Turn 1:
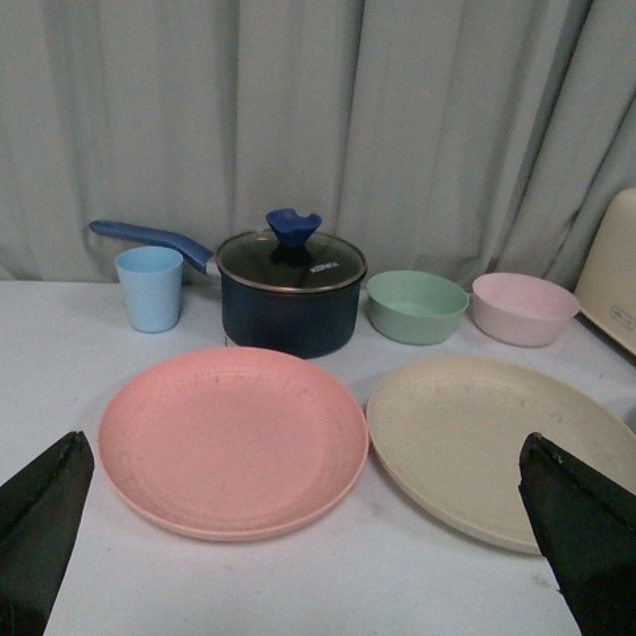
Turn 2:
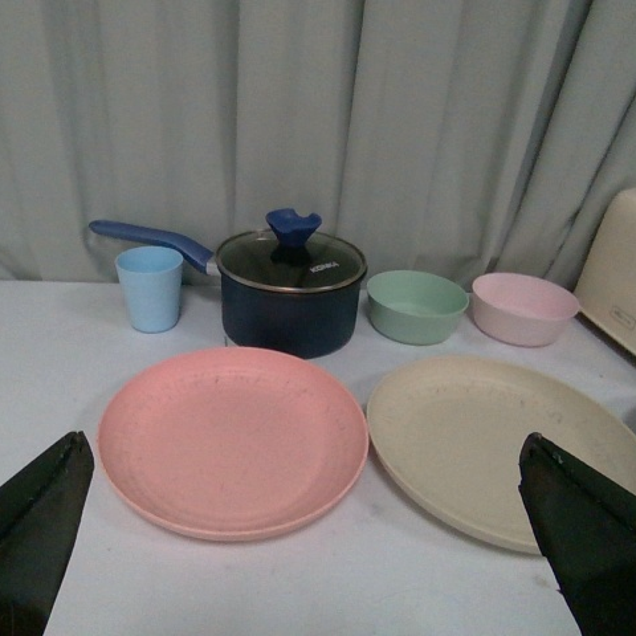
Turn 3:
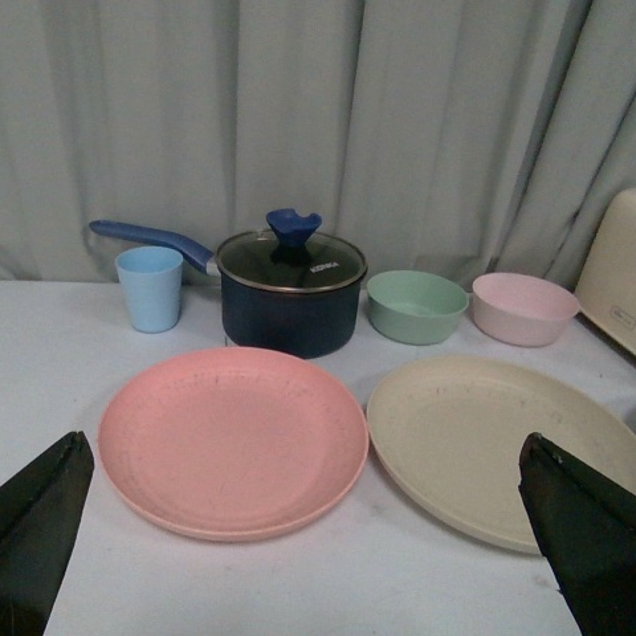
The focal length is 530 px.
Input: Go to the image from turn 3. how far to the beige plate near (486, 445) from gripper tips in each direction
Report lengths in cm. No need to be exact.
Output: right: 20; down: 25; forward: 27
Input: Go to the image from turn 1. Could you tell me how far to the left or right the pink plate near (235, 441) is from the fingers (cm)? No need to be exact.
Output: left: 2
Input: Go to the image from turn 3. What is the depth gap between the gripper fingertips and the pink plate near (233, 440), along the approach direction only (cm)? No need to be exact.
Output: 27
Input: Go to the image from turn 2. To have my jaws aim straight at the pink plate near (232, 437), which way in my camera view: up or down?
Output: down
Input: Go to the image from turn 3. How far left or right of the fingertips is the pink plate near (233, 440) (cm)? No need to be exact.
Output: left: 2
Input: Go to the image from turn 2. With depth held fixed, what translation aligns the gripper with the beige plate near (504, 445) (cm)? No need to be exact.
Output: right: 22; down: 25
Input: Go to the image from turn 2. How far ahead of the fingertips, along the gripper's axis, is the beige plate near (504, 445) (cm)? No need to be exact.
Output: 27
